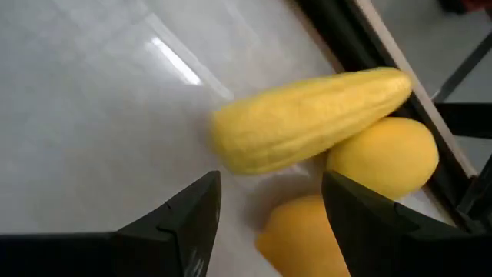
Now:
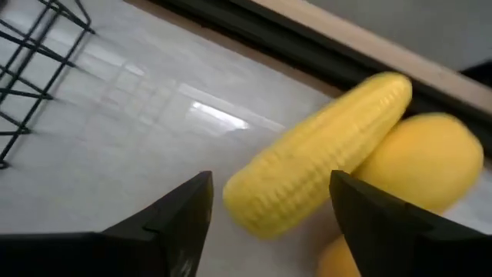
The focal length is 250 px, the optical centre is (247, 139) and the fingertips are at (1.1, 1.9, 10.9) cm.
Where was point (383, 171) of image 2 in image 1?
[361, 153]
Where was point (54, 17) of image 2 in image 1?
out of view
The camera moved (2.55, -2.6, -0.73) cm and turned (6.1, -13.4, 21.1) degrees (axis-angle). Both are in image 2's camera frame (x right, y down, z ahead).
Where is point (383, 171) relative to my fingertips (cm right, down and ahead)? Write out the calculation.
In image 1: (361, 153)
Lens distortion: small
Corrected for the turn = (361, 153) rotated by (-6.1, 13.4, -21.1) degrees = (443, 123)
Parallax in x = 443 − 383 = 60 px
Pixels from centre = 443 − 247 = 196 px
Depth = (focal length × move right − pixels from centre × move ahead) / parallax = (250 × 2.55 − 196 × (-0.73)) / 60 = (637.5 − (-143.08)) / 60 = 780.58 / 60 = 13.0 cm
Right of the camera = (x − centre x) × depth / focal length = (383 − 247) × 13.0 / 250 = 7.1 cm
Down from the camera = (y − centre y) × depth / focal length = (171 − 139) × 13.0 / 250 = 1.7 cm
From the fingertips = (right, down, depth) − fingertips = (7.1, 1.7, 13.0) − (1.1, 1.9, 10.9) = (6.0, -0.2, 2.1) cm
Between the fingers? no
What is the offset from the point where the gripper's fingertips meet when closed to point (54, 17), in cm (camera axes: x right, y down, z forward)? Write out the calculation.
In image 1: out of view, so can't triangulate
Depth by eye ≈ 17.3 cm
Right of the camera ≈ -13.5 cm
Down from the camera ≈ -8.6 cm
From the fingertips = (right, down, depth) − fingertips = (-13.5, -8.6, 17.3) − (1.1, 1.9, 10.9) = (-14.6, -10.5, 6.4) cm
Between the fingers? no
